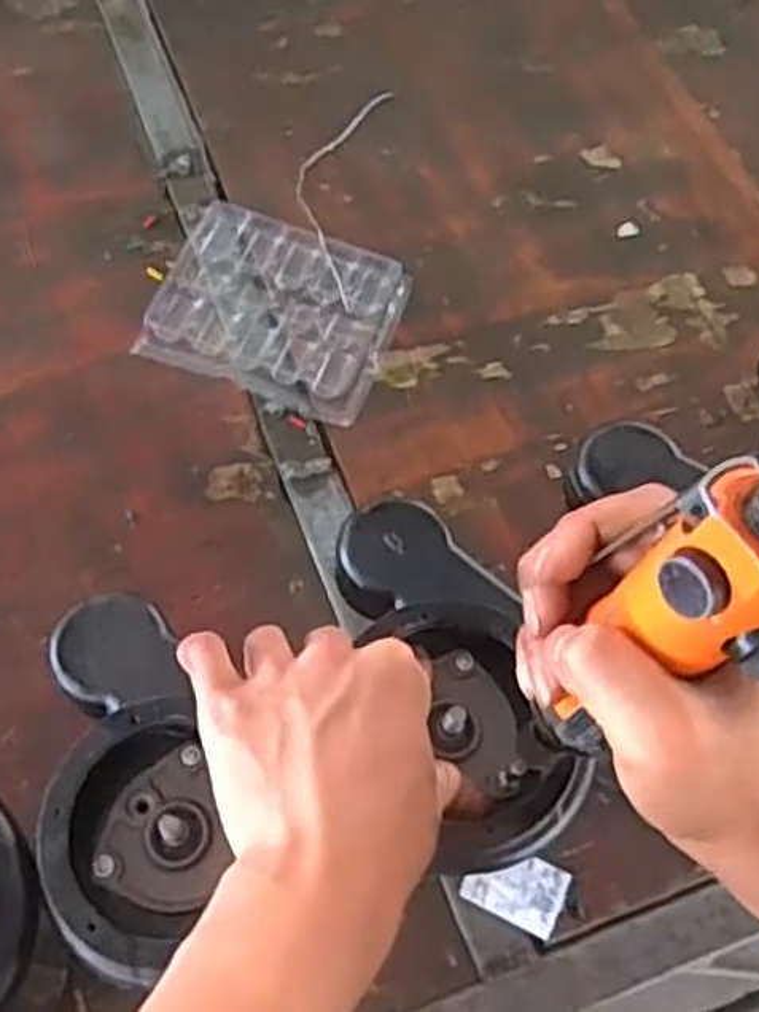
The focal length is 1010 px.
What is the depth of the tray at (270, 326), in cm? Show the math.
Edges: (170, 265), (388, 346)
True size ≈ 17.3 cm
Size in pixels = √((388 - 170)² + (346 - 265)²) = 233 px
Distance = focal length · true size / size in pixels = 1010 · 17.3 / 233 = 75.0 cm
